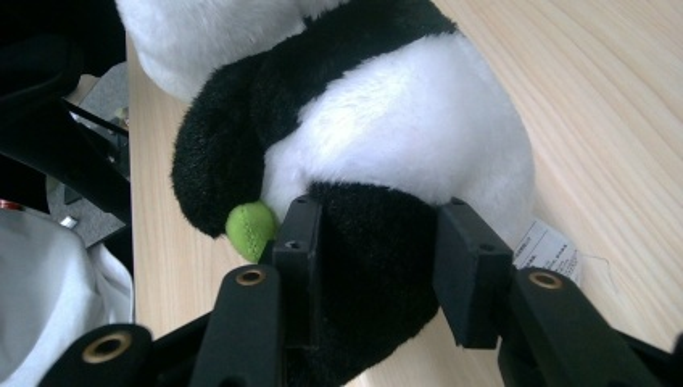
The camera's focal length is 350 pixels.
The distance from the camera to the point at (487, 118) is 13 cm.
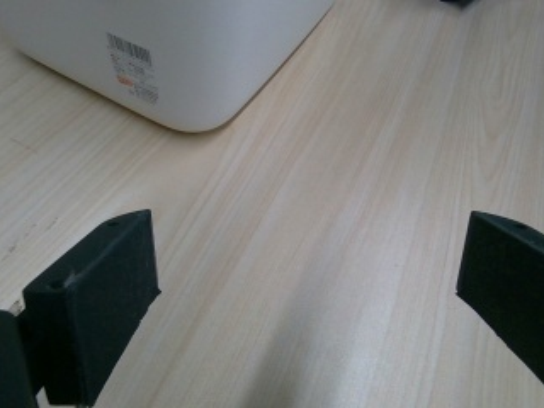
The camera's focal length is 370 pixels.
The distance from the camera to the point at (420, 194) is 23 cm.
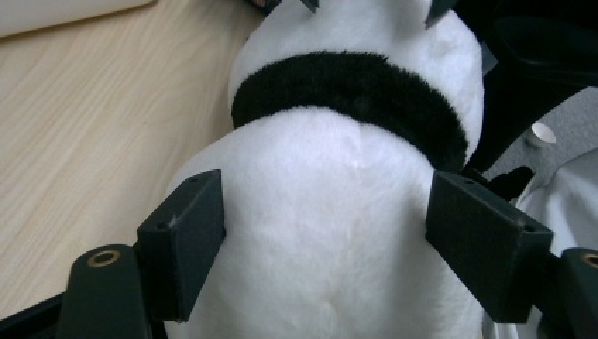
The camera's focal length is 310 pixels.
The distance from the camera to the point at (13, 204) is 18 cm.
